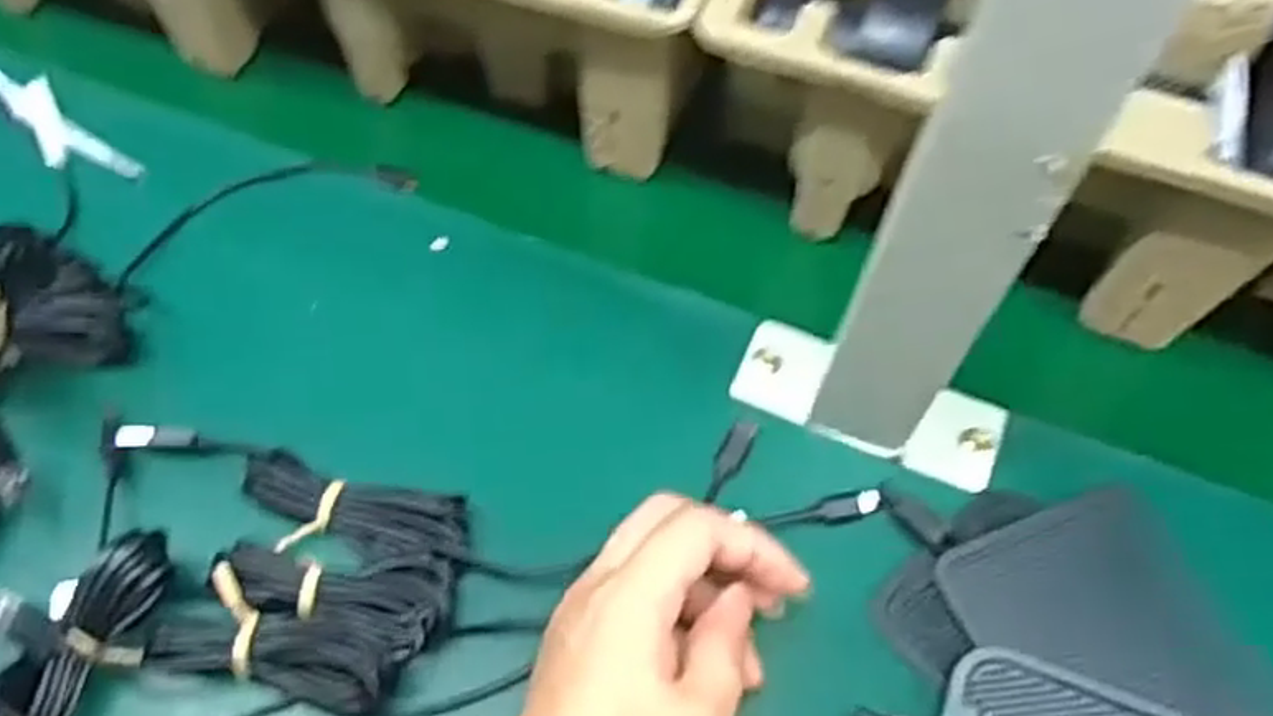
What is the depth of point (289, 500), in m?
0.385
